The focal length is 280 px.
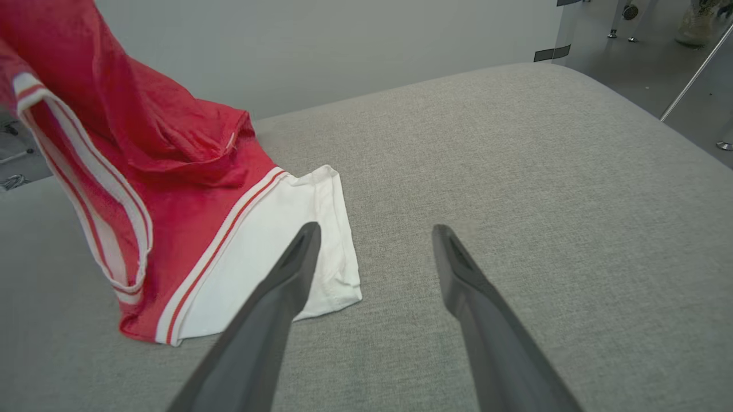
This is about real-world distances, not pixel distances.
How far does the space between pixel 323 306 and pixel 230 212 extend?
12.3cm

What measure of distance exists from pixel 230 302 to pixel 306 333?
0.198ft

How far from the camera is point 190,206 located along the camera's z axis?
247mm

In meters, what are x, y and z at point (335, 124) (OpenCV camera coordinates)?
(-0.037, -0.098, 0.339)

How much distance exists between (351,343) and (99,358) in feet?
0.583

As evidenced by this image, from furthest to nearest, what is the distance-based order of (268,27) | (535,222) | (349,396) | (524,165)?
1. (268,27)
2. (524,165)
3. (535,222)
4. (349,396)

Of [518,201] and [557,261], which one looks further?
[518,201]

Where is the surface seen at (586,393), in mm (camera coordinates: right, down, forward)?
(105, 89, 127)

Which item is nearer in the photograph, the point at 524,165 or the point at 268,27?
the point at 524,165

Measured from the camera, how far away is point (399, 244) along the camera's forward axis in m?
0.199

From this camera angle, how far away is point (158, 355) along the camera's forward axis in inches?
6.96

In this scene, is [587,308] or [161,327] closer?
[587,308]

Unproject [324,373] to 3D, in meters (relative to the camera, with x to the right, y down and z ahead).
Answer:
(-0.023, 0.094, 0.155)

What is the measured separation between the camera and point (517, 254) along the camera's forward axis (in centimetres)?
18.0

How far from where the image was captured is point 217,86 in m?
0.570

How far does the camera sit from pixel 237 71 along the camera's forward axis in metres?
0.550

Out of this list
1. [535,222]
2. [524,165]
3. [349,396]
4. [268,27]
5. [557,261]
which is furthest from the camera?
[268,27]

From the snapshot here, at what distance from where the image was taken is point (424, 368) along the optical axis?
5.81 inches

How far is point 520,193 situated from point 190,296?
0.253 m

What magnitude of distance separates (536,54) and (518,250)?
53.0 cm

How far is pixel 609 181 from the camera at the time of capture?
0.209 m

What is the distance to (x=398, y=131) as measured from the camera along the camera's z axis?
0.297 meters

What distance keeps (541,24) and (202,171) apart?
0.605 meters
